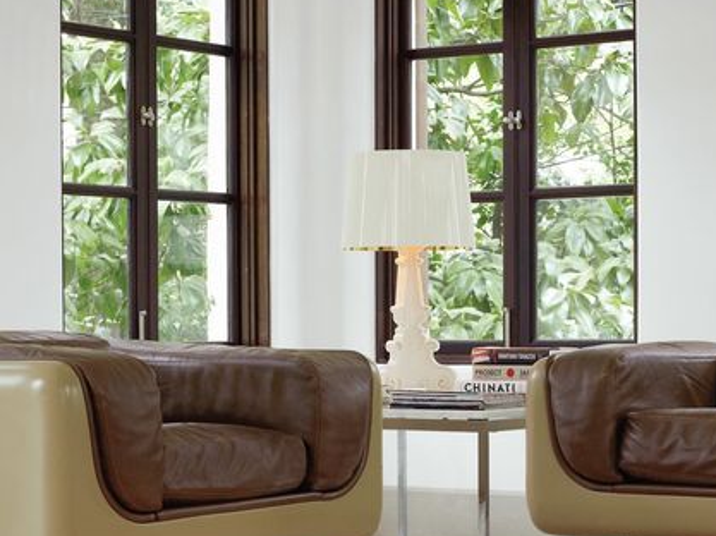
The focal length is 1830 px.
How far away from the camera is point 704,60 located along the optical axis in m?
6.03

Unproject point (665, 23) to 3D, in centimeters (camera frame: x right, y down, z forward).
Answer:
(102, -82, 611)

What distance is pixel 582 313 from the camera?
6390 millimetres

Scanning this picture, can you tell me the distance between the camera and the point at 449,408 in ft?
16.9

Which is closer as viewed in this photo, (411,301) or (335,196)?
(411,301)

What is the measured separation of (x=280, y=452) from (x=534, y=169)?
8.39ft

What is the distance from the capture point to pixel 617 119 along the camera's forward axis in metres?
6.36

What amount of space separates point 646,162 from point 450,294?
3.10 ft

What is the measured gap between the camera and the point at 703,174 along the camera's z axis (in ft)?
19.8

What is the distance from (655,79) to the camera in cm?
613

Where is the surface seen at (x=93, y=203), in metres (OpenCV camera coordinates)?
(-0.88, -0.21, 6.11)

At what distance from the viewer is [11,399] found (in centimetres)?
372

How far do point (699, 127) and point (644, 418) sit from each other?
174 centimetres

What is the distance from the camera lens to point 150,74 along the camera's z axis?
20.7ft

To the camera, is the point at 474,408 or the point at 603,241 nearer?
the point at 474,408

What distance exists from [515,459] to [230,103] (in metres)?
1.66

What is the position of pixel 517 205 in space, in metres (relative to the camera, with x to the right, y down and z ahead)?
(0.57, -0.22, 6.53)

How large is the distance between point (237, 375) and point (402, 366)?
49.3 inches

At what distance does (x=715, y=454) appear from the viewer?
445 cm

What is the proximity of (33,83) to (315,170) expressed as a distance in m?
1.38

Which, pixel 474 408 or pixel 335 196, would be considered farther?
pixel 335 196
